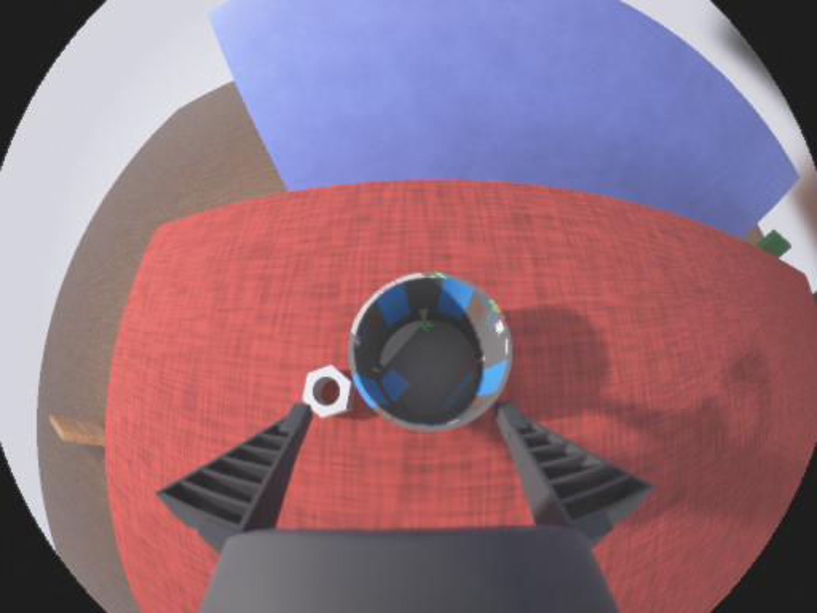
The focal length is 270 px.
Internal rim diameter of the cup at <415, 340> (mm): 62
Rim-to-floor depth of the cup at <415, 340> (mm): 46
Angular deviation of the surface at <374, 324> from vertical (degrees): 3
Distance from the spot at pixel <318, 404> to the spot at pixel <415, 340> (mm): 66
